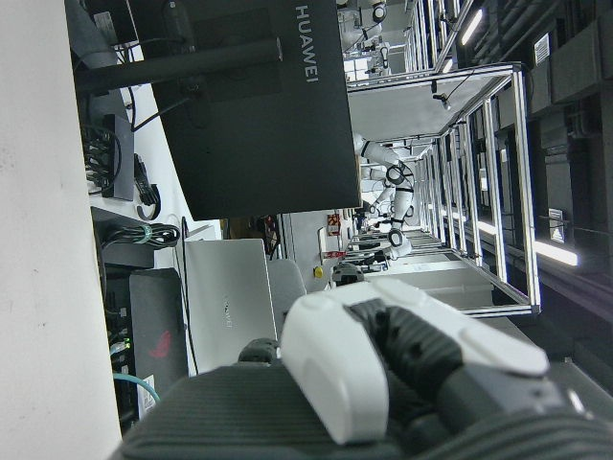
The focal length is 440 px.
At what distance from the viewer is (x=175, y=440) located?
79mm

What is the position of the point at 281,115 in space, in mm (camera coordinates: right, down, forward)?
(-42, -184, 695)

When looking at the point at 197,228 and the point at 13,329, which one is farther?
the point at 197,228

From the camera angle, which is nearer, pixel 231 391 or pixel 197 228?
pixel 231 391

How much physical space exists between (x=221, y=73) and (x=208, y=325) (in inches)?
19.27

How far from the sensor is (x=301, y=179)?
2.406 feet

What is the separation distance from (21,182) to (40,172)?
1.22 inches

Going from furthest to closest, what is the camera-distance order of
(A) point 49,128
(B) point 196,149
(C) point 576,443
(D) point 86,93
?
1. (B) point 196,149
2. (D) point 86,93
3. (A) point 49,128
4. (C) point 576,443

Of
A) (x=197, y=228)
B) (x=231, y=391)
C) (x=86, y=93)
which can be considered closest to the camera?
(x=231, y=391)

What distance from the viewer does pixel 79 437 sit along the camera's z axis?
50.0 centimetres

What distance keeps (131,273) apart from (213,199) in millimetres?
188

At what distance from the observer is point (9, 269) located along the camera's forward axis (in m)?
0.437

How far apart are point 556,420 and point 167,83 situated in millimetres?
770

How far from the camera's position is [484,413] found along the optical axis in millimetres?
68

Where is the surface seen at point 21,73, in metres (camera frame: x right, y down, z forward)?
(-0.309, -0.173, 0.477)

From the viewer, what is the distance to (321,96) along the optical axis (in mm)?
666

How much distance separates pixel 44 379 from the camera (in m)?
0.462

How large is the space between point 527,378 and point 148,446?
0.066 meters

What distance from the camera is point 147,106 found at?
2.835 feet

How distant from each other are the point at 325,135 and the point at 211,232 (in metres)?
0.524

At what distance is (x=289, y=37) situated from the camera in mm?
646

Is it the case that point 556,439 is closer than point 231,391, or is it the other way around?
point 556,439

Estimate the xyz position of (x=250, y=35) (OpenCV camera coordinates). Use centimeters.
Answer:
(-8.5, -29.4, 66.2)
